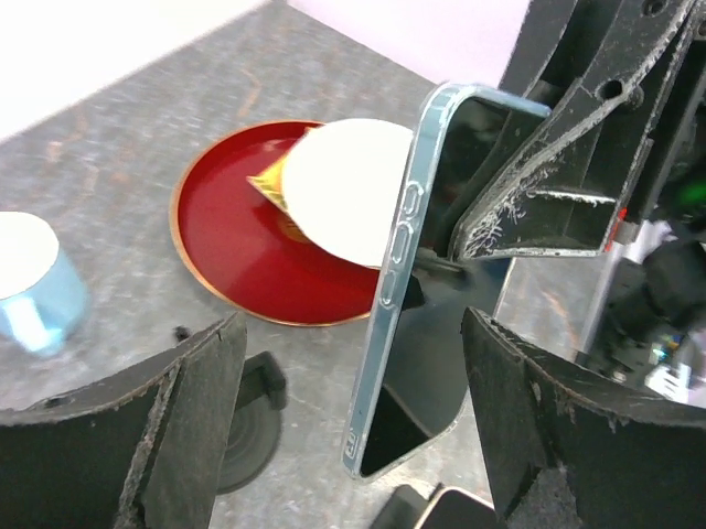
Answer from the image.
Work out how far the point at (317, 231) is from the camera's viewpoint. 45.9 cm
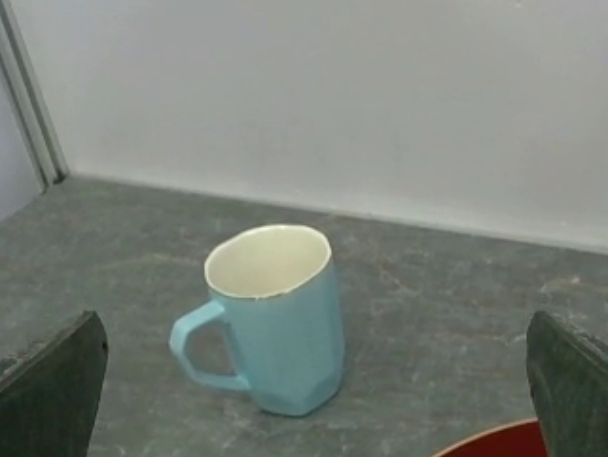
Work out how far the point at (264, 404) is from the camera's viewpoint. 49.7 cm
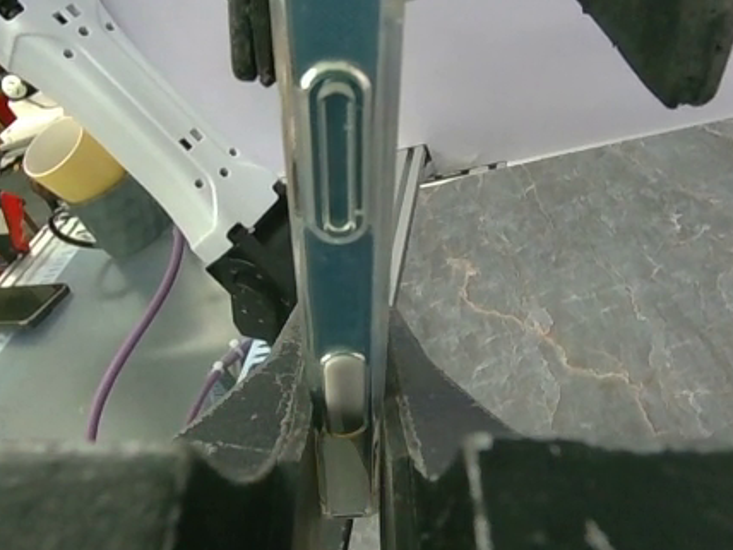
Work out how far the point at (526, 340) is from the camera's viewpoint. 48.4 cm
